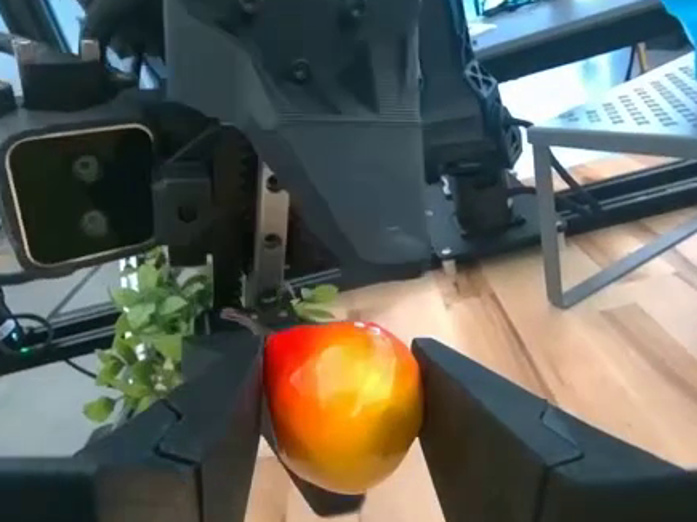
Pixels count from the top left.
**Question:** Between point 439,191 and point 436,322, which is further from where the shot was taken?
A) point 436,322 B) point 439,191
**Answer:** B) point 439,191

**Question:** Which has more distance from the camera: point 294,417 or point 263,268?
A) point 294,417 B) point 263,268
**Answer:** B) point 263,268

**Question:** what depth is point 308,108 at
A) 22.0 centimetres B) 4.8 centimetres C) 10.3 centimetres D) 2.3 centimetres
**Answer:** C) 10.3 centimetres

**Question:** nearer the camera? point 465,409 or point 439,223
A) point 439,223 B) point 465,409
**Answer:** B) point 465,409

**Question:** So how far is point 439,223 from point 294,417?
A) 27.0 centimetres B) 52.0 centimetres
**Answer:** B) 52.0 centimetres

